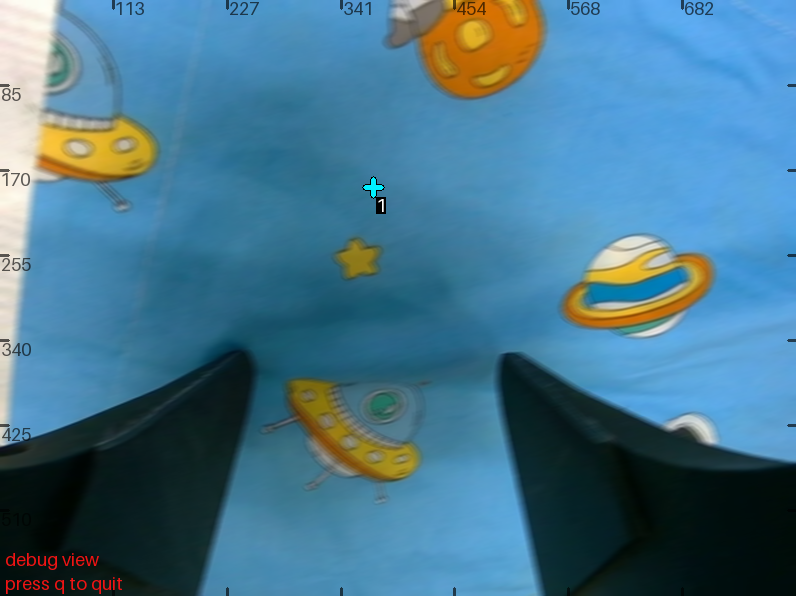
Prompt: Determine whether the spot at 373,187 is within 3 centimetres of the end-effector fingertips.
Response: no

